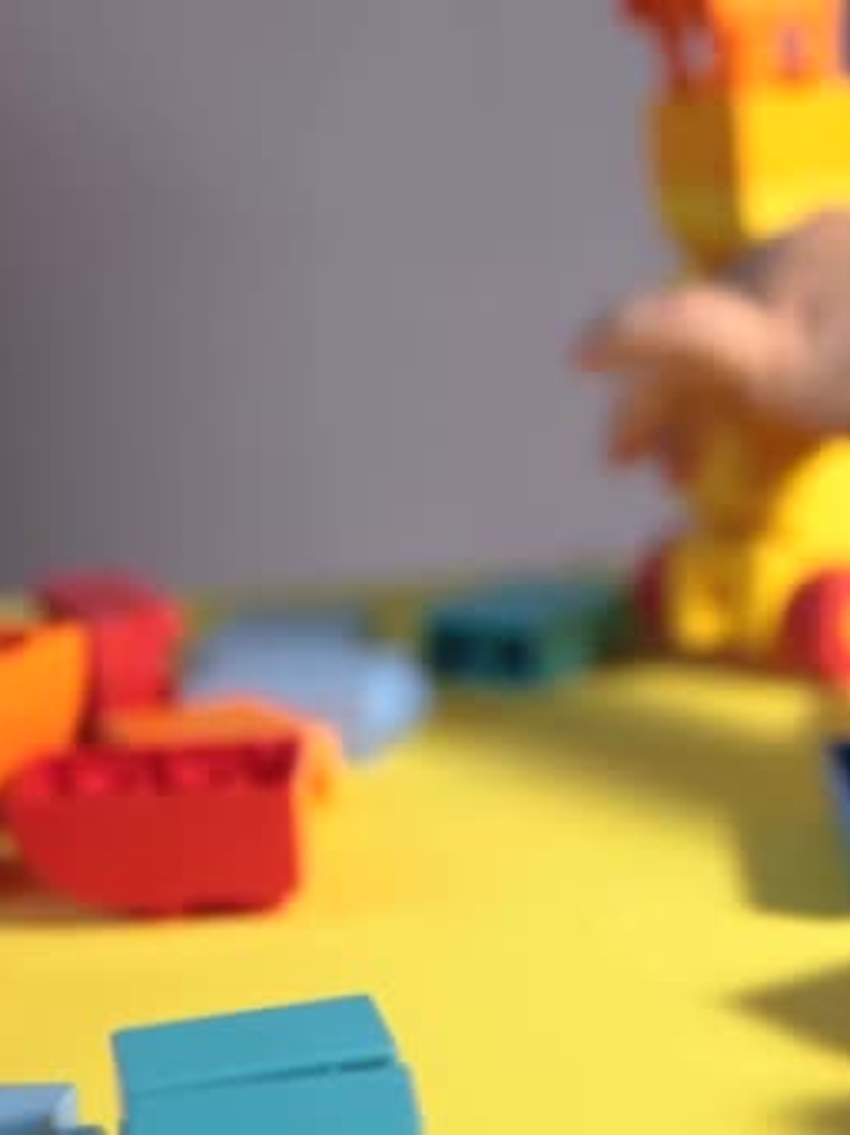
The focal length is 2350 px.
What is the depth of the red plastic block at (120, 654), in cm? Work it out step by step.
Opposite edges: (42, 610), (182, 611)
Physical span ≈ 4.1 cm
Span in pixels = √((182 - 42)² + (611 - 610)²) = 140 px
Distance from the camera = focal length · physical span / span in pixels = 2350 · 4.1 / 140 = 68.8 cm
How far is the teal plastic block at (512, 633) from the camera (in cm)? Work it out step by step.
Opposite edges: (422, 638), (624, 630)
Physical span ≈ 6.6 cm
Span in pixels = √((624 - 422)² + (638 - 630)²) = 202 px
Distance from the camera = focal length · physical span / span in pixels = 2350 · 6.6 / 202 = 76.8 cm
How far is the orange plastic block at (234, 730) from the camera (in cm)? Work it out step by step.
Opposite edges: (99, 715), (339, 790)
Physical span ≈ 6.8 cm
Span in pixels = √((339 - 99)² + (790 - 715)²) = 251 px
Distance from the camera = focal length · physical span / span in pixels = 2350 · 6.8 / 251 = 63.7 cm
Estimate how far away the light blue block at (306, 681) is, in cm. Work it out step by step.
Opposite edges: (200, 639), (423, 719)
Physical span ≈ 7.2 cm
Span in pixels = √((423 - 200)² + (719 - 639)²) = 237 px
Distance from the camera = focal length · physical span / span in pixels = 2350 · 7.2 / 237 = 71.4 cm
